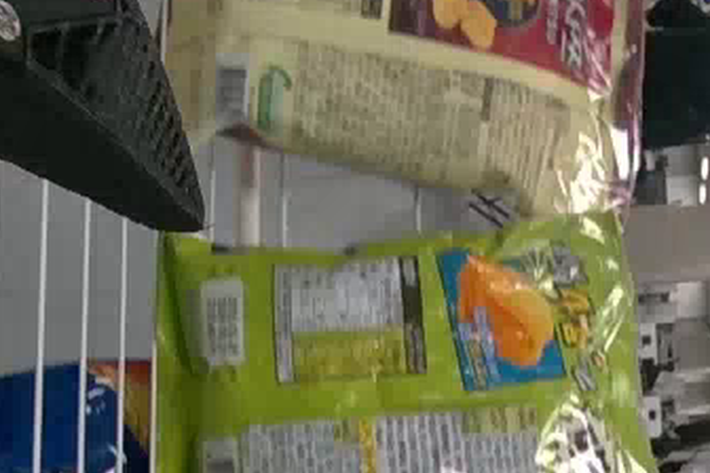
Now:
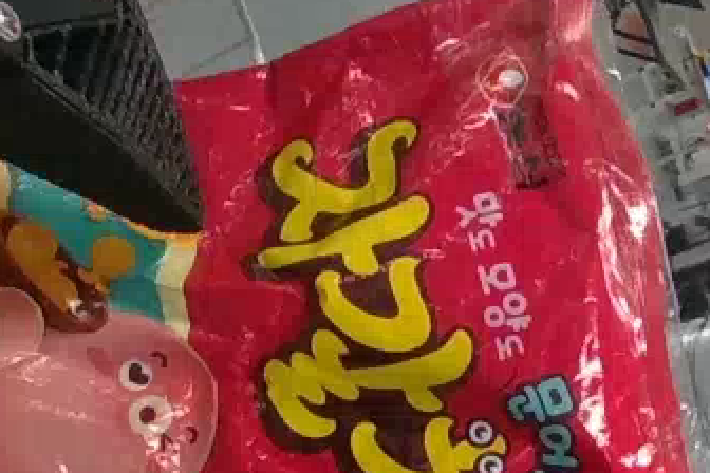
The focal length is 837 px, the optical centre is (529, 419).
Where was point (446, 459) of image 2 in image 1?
out of view
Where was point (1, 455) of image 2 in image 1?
out of view
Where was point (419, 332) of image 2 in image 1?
out of view
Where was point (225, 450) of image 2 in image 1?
out of view
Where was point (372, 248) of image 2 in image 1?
out of view
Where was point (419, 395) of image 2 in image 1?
out of view
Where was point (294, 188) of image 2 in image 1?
out of view
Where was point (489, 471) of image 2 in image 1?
out of view
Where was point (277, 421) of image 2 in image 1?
out of view
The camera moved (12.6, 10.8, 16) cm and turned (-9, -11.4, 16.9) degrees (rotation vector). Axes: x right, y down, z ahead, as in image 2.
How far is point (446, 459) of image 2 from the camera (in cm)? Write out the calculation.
Same point in image 1: out of view, so can't triangulate
Depth: about 20.6 cm
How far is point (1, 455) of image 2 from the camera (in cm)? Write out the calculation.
Same point in image 1: out of view, so can't triangulate
Depth: about 19.6 cm
